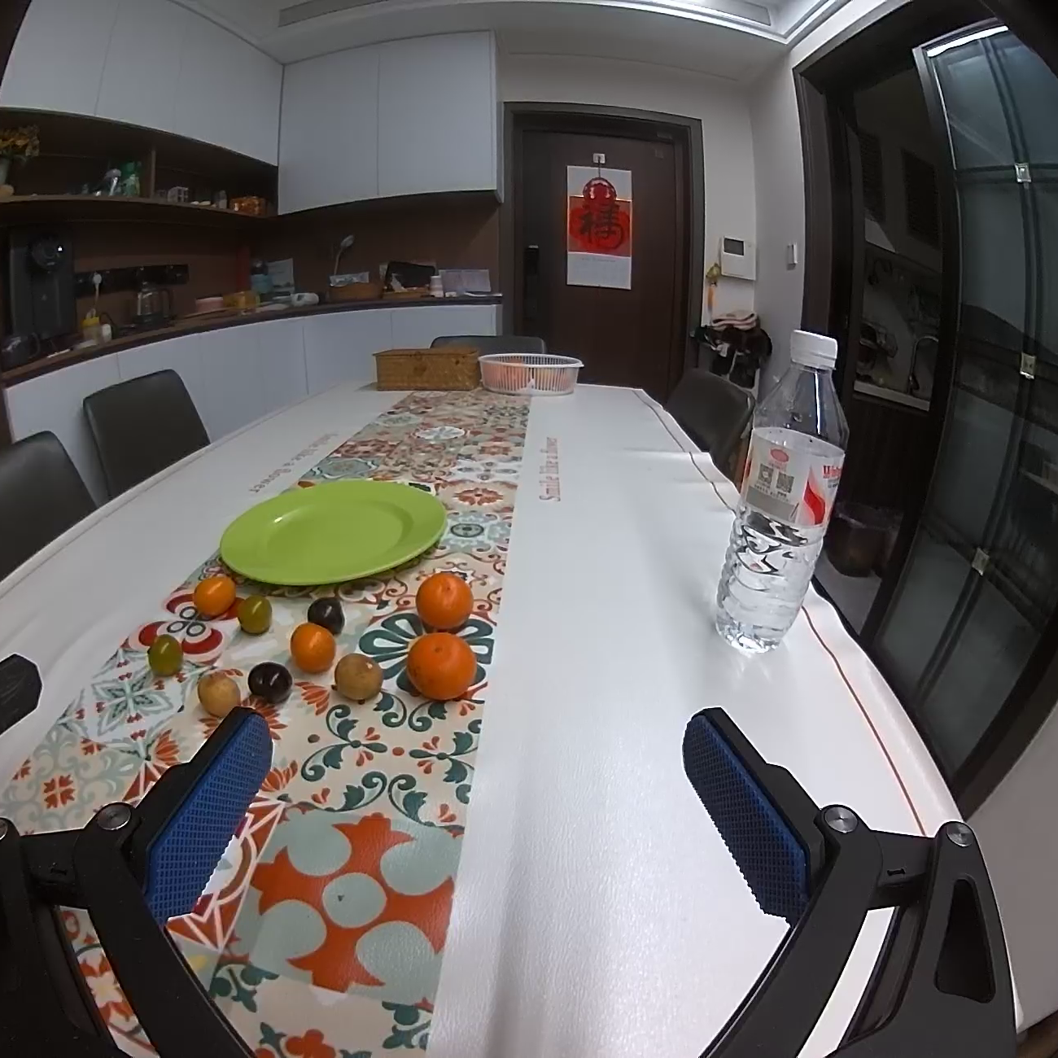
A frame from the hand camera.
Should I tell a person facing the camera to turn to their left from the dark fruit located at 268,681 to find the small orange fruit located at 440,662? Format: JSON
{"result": "yes"}

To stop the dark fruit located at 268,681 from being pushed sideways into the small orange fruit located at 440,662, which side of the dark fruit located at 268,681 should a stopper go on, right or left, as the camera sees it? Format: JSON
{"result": "right"}

